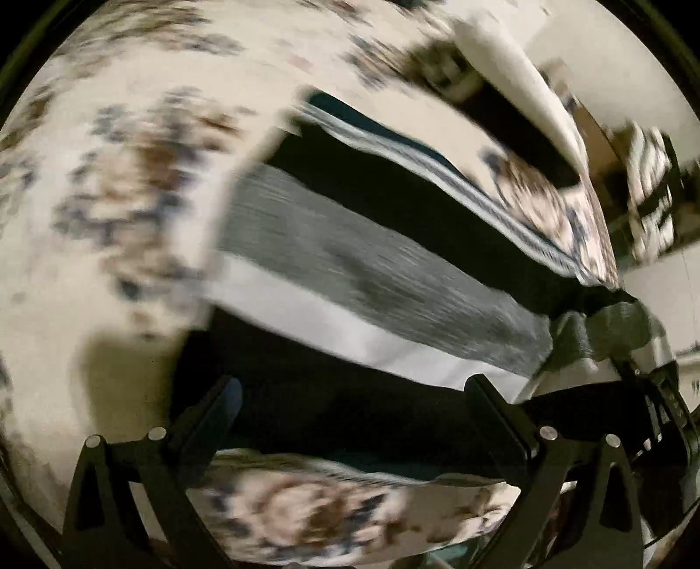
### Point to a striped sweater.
(372, 280)

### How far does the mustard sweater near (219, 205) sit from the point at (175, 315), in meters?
Mustard sweater not found

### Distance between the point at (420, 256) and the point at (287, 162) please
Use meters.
Approx. 0.129 m

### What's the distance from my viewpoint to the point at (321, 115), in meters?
Approx. 0.200 m

